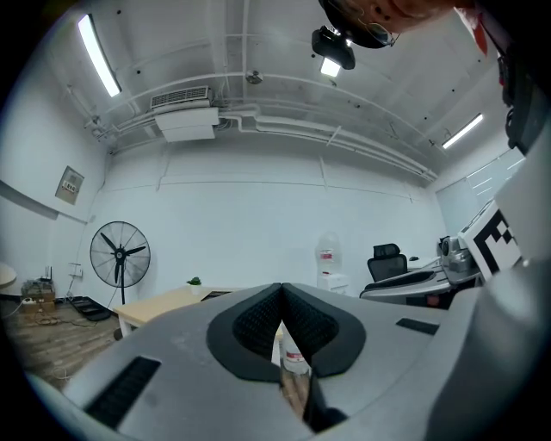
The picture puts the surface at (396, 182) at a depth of 2.39 m.
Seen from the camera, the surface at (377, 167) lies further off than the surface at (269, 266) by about 0.94 m.
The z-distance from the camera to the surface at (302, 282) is 1.45 m.
